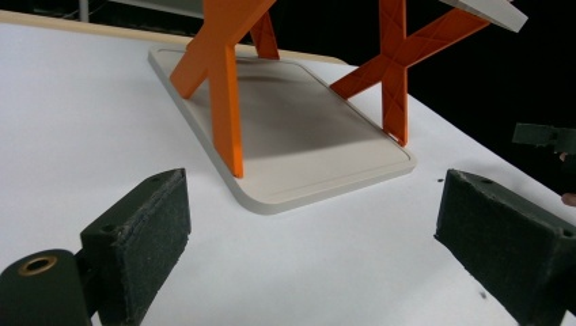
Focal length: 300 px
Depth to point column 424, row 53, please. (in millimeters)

about 326 mm

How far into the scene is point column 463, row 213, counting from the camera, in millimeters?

about 84 mm

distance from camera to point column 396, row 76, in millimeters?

about 353 mm

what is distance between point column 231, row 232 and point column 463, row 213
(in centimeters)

about 13.8 cm

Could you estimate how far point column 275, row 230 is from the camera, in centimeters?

about 20.2 cm

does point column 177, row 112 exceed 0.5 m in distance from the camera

nope

